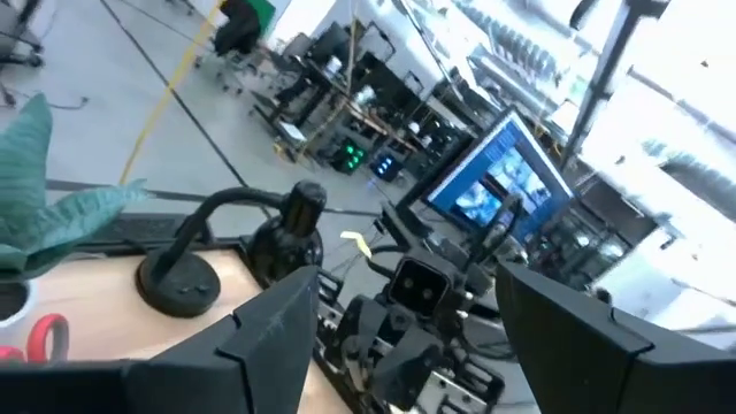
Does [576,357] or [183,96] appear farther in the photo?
[183,96]

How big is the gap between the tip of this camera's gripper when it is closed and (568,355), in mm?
48

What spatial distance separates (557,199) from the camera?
62.84 inches

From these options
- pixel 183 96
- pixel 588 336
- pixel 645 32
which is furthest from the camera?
pixel 183 96

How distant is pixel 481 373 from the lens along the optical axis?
28.6 cm

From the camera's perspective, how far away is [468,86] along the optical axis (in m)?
5.115

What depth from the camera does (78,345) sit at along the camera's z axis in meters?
0.435

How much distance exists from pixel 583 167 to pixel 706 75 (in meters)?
1.548

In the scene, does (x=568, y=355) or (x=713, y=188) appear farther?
(x=713, y=188)

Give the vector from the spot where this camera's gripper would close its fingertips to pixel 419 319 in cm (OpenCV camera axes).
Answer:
(3.1, 7.3, 20.9)

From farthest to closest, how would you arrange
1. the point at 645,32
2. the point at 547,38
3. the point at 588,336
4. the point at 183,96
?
1. the point at 547,38
2. the point at 183,96
3. the point at 645,32
4. the point at 588,336

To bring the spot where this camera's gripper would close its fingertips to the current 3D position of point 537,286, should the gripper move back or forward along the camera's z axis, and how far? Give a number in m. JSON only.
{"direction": "back", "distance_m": 0.024}

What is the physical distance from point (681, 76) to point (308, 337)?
4.483 metres

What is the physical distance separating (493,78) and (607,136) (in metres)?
1.591

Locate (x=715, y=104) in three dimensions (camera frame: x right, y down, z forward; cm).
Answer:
(309.2, -95.7, 330.4)

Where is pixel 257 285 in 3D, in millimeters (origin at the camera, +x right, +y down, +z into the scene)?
(-229, 151, 751)

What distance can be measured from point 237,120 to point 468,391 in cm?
425.6

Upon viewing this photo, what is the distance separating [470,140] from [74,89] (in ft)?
8.559

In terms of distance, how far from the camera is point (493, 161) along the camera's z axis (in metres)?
1.292

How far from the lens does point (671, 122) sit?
3654mm

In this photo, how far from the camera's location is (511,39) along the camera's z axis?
4.460m

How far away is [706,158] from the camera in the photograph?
3.574 meters

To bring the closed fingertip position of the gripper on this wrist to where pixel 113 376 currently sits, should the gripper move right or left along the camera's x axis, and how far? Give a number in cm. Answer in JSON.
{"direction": "left", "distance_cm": 3.5}

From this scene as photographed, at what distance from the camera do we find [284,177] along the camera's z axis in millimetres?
3765

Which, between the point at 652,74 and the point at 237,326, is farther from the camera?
the point at 652,74

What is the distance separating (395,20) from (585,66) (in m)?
2.515

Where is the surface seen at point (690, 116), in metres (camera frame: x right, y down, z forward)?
(3.047, -0.897, 3.509)
